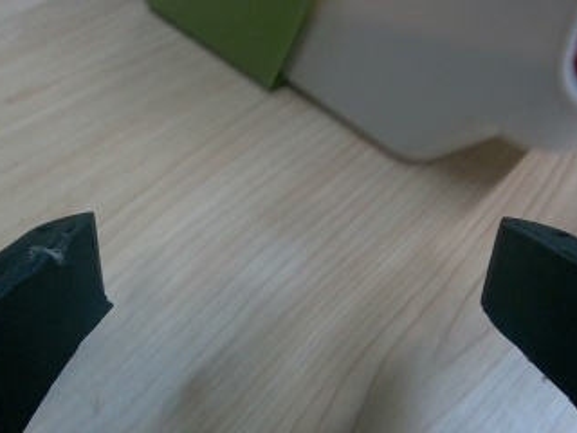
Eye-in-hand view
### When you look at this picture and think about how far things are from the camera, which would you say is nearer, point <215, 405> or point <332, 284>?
point <215, 405>

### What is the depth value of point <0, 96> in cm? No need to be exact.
20

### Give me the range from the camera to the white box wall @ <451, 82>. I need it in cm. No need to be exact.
13

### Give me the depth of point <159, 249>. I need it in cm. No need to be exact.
15

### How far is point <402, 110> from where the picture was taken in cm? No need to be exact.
15

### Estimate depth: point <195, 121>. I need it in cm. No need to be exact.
18

